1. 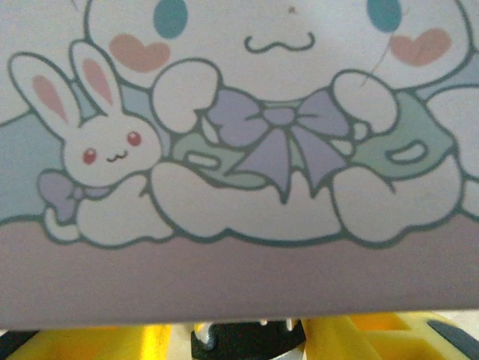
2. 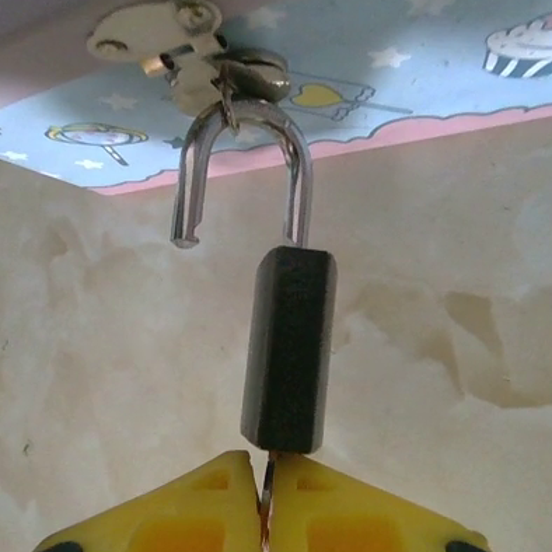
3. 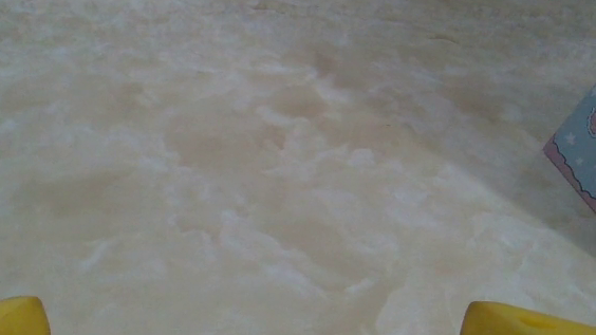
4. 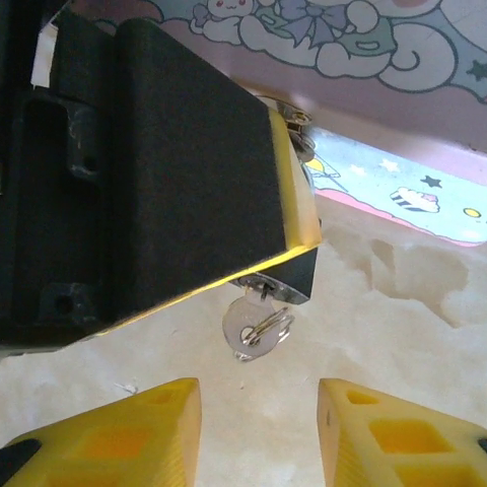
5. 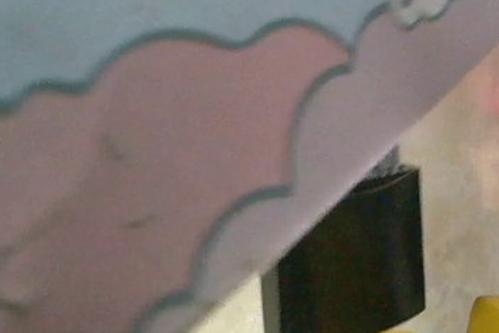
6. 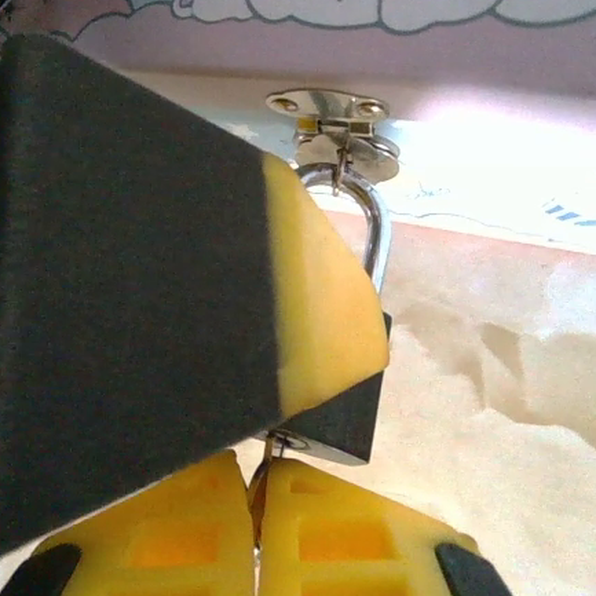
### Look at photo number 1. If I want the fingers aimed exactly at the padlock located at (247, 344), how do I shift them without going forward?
0.3 cm right, 0.6 cm down.

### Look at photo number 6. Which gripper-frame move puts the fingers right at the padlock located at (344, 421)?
1.6 cm right, 1.1 cm up, 0.4 cm forward.

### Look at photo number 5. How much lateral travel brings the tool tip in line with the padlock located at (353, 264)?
1.7 cm right.

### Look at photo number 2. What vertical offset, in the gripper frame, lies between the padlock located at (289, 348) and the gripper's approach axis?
2.7 cm up.

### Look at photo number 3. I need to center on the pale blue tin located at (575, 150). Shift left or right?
Right.

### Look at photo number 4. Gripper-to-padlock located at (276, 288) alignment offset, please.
0.5 cm right, 1.1 cm up.

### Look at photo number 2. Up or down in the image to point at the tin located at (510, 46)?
Up.

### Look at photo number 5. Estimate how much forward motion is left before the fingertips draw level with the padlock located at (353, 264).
Around 0.7 cm.

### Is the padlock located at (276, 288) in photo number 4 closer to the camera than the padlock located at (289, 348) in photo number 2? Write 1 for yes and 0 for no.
0

